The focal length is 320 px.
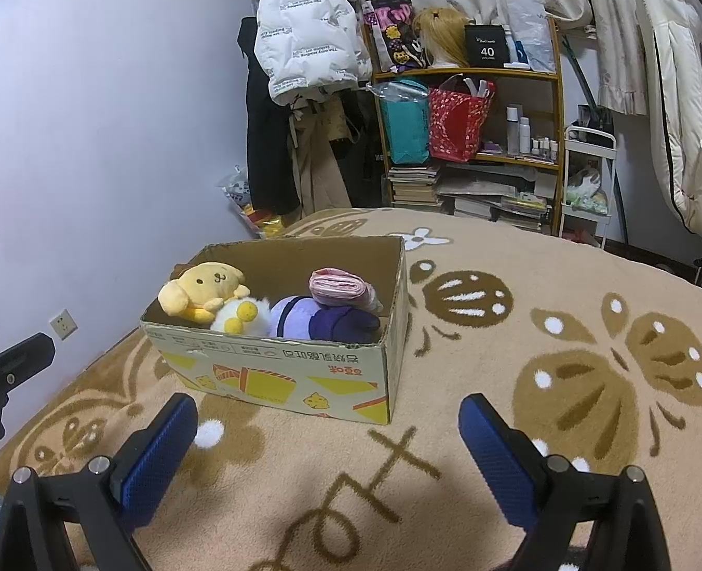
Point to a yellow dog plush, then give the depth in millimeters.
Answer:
(202, 287), 282 millimeters

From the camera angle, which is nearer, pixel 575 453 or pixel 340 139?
pixel 575 453

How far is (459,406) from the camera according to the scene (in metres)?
0.269

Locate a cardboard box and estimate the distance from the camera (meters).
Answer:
(278, 369), 0.246 meters

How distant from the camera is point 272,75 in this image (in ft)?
2.628

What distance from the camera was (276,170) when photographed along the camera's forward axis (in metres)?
1.151

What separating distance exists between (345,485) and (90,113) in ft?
4.169

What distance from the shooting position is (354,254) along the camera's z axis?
334 mm

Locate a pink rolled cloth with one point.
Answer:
(337, 284)

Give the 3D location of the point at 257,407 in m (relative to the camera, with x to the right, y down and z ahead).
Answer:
(-0.094, 0.124, 0.301)

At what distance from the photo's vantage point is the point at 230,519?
0.198m

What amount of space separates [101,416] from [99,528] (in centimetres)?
41.1

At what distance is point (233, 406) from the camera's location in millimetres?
304

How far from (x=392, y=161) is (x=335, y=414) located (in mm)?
1113

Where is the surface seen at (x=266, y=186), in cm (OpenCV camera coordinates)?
(-32.7, -39.0, 118.3)

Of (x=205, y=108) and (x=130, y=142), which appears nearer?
(x=130, y=142)

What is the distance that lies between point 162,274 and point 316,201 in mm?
704

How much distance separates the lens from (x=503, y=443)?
0.073 m

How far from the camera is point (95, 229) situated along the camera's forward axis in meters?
0.856

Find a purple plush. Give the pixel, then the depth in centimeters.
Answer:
[323,317], 24.7 centimeters

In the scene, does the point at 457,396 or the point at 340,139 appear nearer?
the point at 457,396
